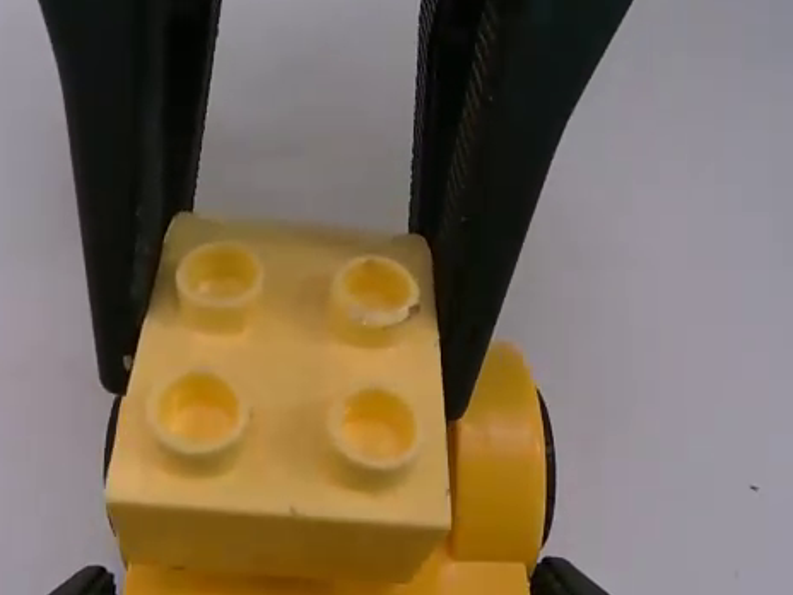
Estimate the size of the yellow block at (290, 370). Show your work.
Real size ≈ 4.0 cm
Opposite edges: (272, 574), (303, 225)
Size in the image = √((303 - 272)² + (574 - 225)²) = 350 px
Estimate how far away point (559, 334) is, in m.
0.14
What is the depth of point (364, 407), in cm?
6.8
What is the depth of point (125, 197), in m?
0.07
